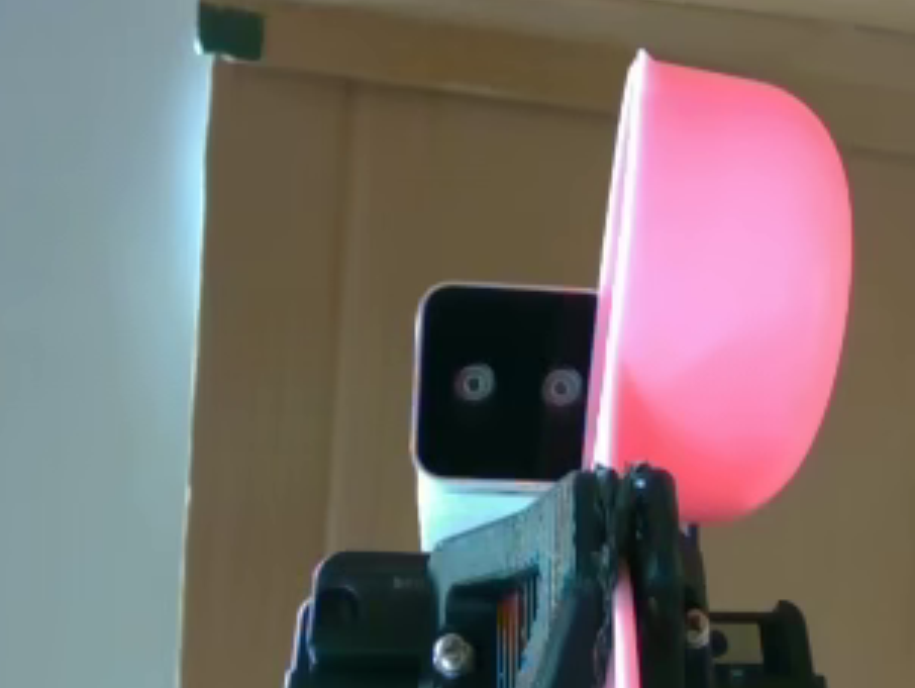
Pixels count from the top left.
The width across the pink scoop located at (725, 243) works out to 0.034 meters.
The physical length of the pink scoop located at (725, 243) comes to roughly 0.065 meters.
